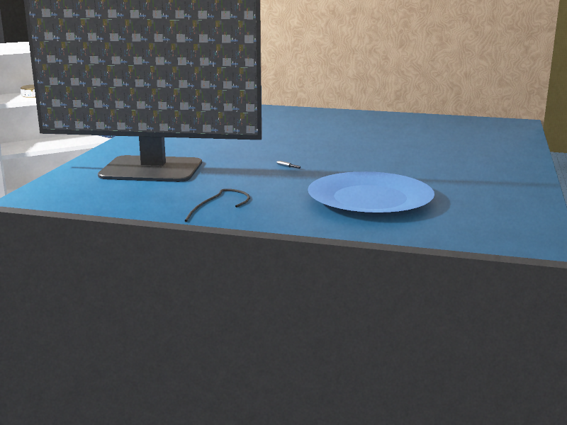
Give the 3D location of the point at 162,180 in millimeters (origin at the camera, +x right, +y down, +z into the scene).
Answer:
(-276, -72, 1664)

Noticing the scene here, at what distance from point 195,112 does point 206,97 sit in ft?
0.14

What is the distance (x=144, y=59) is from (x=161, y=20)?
0.10 meters

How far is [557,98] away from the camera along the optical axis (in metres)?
4.66

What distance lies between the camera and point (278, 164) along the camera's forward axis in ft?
5.84

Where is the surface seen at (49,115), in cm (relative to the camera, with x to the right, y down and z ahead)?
(-55.3, -23.0, 172.4)

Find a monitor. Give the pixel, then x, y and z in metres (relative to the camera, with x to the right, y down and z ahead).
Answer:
[147, 75], at (-0.309, -0.313, 1.663)

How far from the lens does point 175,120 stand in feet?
5.55

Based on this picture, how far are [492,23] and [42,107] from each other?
1.31 metres

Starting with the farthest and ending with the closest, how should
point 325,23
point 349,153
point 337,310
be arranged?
point 325,23 > point 349,153 > point 337,310

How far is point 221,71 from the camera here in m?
1.64

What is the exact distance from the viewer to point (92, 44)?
1652 mm

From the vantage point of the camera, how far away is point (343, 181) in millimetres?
1630

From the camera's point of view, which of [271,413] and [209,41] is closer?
[271,413]

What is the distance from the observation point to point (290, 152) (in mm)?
1888

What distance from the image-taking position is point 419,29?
87.67 inches

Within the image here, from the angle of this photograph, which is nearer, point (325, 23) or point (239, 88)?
point (239, 88)

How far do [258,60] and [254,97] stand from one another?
84mm
